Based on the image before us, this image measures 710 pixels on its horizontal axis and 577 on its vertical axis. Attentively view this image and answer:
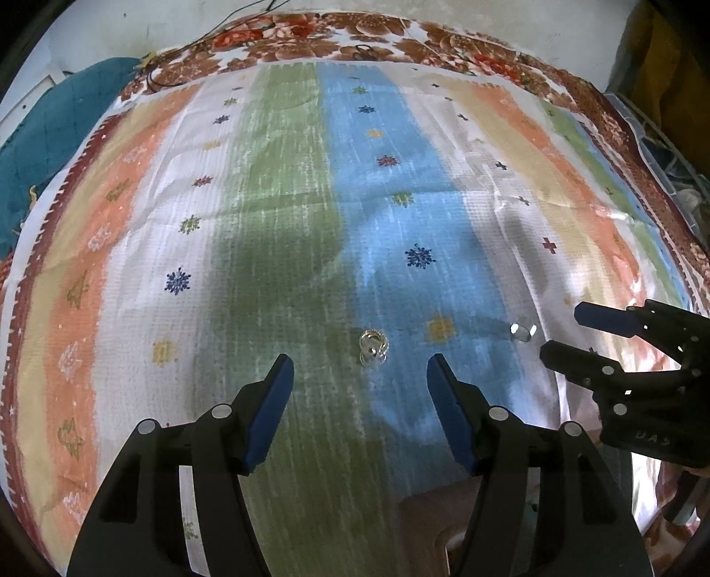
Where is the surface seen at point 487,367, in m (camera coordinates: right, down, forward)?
(0.089, 0.052, 0.171)

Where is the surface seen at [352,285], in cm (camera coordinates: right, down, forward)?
(-0.5, -0.5, 19.1)

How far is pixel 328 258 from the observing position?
0.652ft

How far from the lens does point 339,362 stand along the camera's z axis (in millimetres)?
166

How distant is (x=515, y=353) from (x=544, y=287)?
0.243 feet

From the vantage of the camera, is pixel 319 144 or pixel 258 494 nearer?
pixel 258 494

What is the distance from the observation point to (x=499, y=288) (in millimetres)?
198

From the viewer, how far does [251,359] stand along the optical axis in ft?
0.518

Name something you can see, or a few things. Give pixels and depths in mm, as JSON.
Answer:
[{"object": "yellow star motif", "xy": [440, 329], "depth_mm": 182}, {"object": "striped cloth", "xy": [275, 186], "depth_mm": 226}]

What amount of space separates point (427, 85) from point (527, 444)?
51.3cm

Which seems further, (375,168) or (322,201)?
(375,168)

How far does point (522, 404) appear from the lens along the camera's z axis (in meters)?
0.160

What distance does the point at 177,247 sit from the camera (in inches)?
7.40

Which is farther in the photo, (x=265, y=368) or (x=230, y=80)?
(x=230, y=80)

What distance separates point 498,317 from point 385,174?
0.537 ft

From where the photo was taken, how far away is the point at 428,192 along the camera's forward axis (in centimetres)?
23.6

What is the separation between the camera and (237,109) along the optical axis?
0.281 m

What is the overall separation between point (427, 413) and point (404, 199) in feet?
0.574
